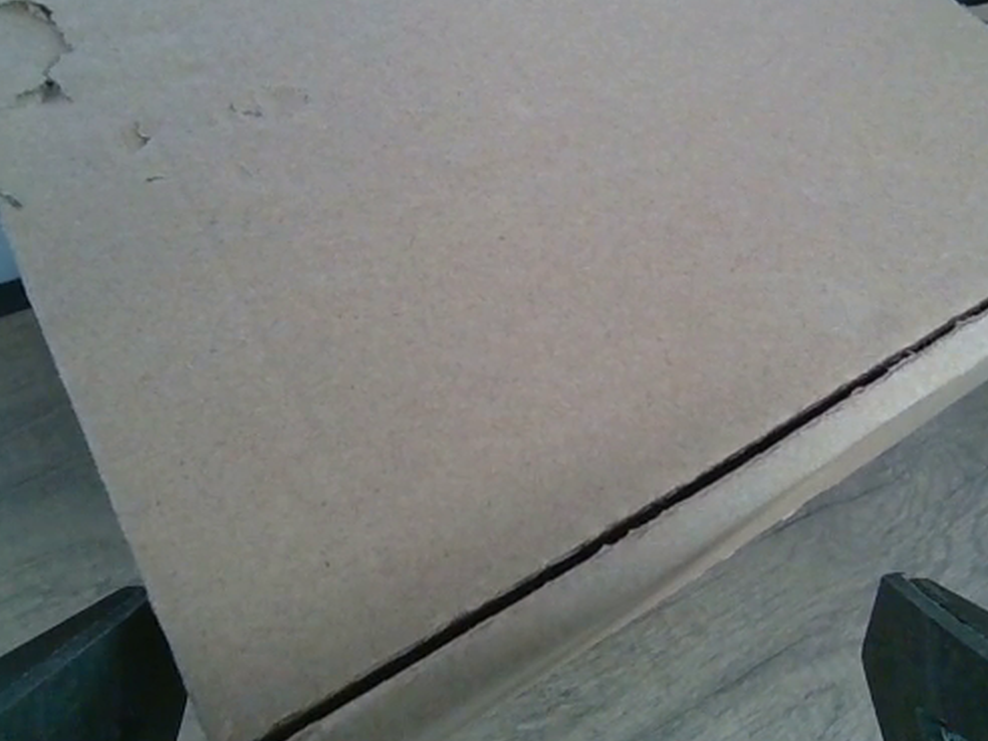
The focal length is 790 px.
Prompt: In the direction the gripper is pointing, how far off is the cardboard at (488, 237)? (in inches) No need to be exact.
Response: Approximately 1 inch.

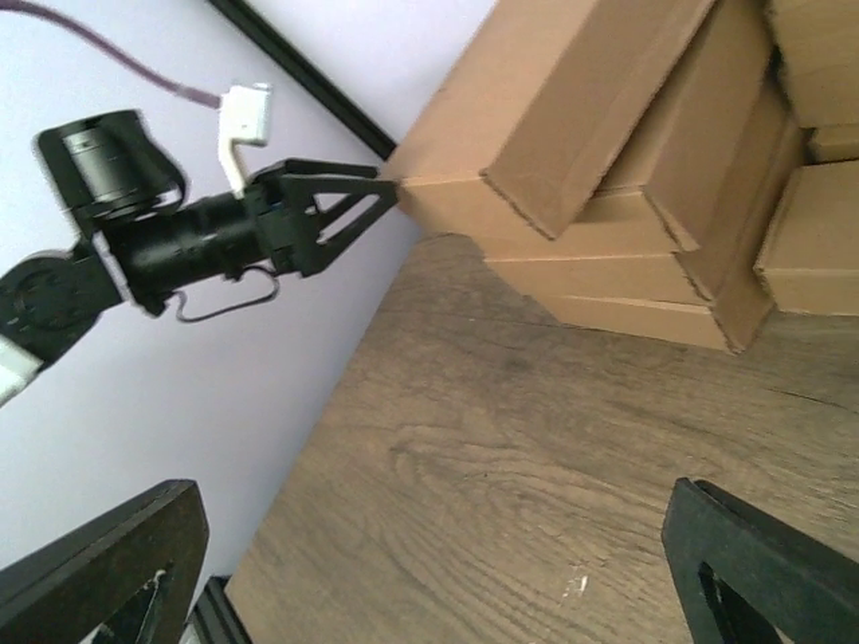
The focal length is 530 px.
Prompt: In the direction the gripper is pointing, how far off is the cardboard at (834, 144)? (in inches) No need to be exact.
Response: Approximately 13 inches.

